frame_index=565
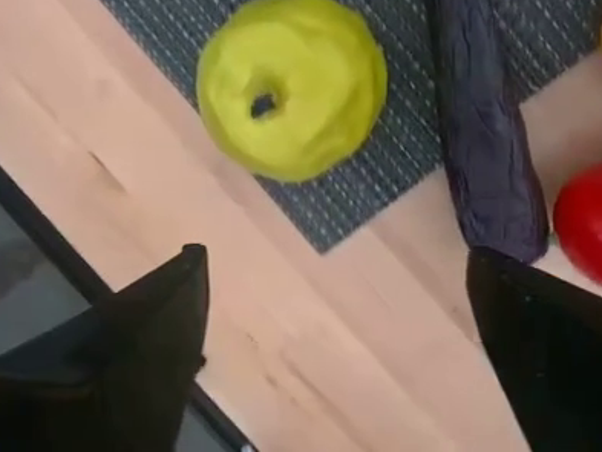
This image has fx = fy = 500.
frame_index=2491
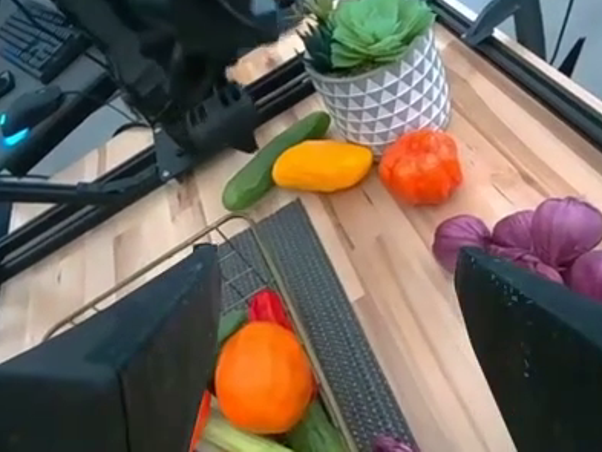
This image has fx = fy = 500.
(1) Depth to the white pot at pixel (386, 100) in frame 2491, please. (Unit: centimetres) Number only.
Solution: 47.3
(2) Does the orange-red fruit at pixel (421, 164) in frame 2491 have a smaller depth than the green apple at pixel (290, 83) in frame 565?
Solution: No.
